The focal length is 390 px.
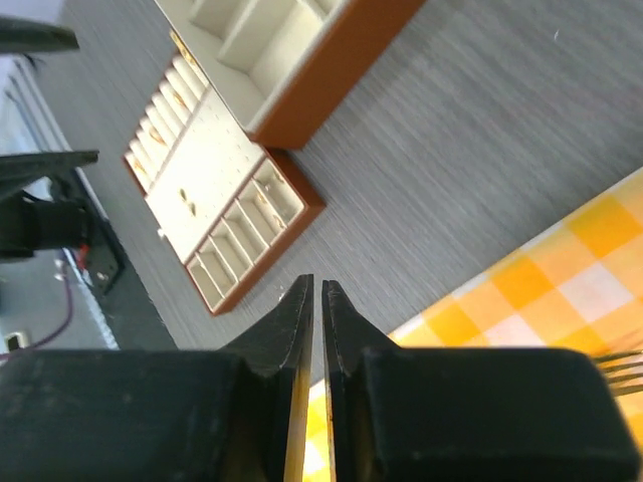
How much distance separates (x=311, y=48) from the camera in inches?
9.37

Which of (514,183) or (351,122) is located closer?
(514,183)

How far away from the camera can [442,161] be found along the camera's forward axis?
0.26 m

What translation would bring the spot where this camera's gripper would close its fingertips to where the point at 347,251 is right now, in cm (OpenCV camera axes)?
(2.1, -0.9, 15.7)

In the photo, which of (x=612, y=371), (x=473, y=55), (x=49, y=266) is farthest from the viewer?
(x=49, y=266)

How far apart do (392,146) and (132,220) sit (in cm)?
33.9

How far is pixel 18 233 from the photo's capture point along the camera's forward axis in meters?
0.43

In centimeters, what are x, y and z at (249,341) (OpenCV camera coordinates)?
(-1.6, 2.2, 8.5)

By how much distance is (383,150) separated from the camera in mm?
283

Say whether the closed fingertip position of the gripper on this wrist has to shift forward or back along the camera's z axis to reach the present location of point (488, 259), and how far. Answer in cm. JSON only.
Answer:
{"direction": "forward", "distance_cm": 10.0}

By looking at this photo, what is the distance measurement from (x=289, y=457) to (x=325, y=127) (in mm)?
261

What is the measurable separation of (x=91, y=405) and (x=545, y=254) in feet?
0.80

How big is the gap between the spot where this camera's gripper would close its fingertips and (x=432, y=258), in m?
0.14

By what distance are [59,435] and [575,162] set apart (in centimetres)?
25.6

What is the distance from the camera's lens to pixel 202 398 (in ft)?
0.12

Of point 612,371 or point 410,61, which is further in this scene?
point 410,61

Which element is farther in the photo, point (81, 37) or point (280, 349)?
point (81, 37)

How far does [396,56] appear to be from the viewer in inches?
10.67

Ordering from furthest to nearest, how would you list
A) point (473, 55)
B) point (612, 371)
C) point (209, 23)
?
point (209, 23) → point (473, 55) → point (612, 371)

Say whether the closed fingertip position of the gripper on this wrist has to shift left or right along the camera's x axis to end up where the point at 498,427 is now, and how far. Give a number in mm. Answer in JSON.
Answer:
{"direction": "right", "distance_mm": 16}

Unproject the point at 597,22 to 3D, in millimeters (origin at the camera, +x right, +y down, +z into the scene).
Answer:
(146, -116, 208)

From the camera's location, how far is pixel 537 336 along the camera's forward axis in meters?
0.23

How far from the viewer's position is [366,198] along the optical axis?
0.29m

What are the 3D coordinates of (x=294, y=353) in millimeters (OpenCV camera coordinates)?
(-6, 25, 87)

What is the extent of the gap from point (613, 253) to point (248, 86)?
279 millimetres

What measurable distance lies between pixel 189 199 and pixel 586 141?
314mm

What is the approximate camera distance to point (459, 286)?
26.0cm
